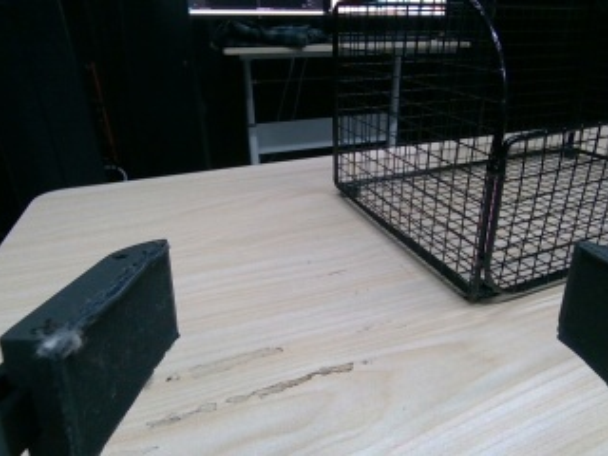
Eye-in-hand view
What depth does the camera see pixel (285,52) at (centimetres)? 178.6 centimetres
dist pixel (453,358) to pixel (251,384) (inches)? 3.9 inches
